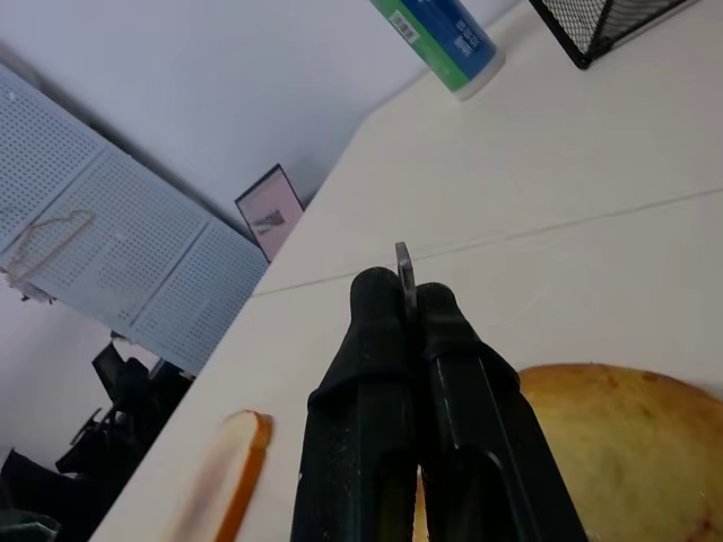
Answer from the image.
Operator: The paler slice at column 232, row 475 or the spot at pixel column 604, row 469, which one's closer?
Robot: the spot at pixel column 604, row 469
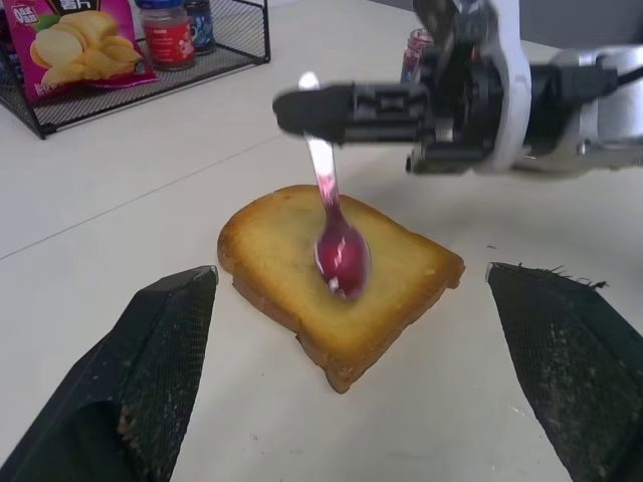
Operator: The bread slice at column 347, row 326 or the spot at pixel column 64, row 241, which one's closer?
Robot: the bread slice at column 347, row 326
